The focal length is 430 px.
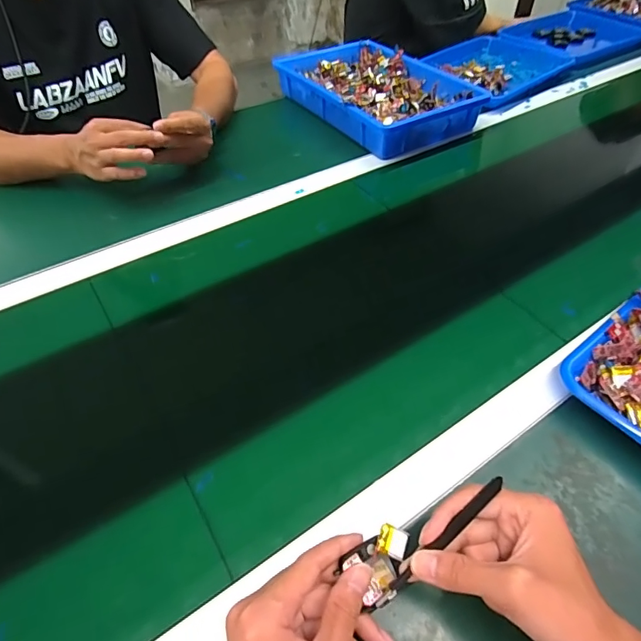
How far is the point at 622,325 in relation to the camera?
0.439 meters

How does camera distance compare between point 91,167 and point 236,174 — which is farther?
point 236,174

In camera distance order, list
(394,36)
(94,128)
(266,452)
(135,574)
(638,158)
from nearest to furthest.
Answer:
(135,574), (266,452), (94,128), (394,36), (638,158)

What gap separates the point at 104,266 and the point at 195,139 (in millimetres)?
228

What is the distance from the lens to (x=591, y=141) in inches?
58.02

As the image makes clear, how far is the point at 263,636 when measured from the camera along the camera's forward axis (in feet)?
0.790

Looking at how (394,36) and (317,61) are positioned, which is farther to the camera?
(394,36)

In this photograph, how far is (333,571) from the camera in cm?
29.6

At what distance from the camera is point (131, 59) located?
0.810 metres

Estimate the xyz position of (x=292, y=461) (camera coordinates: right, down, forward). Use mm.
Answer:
(-26, 128, 396)

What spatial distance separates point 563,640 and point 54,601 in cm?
34.3

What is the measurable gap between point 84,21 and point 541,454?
93.4cm

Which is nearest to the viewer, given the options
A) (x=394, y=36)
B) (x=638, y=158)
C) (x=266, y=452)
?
(x=266, y=452)

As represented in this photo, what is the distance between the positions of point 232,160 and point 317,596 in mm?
631

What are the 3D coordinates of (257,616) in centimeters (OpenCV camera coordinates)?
(-3.6, 16.8, 24.6)

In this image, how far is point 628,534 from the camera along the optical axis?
34.7 centimetres

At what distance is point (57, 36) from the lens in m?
0.733

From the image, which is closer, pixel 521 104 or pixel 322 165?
pixel 322 165

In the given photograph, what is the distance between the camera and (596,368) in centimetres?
43.6

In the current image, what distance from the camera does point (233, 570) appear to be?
1.098 feet

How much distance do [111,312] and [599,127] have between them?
1711mm

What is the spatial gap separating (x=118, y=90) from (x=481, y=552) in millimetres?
930

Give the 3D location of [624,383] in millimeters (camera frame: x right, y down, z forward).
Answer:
(283, 59, 404)
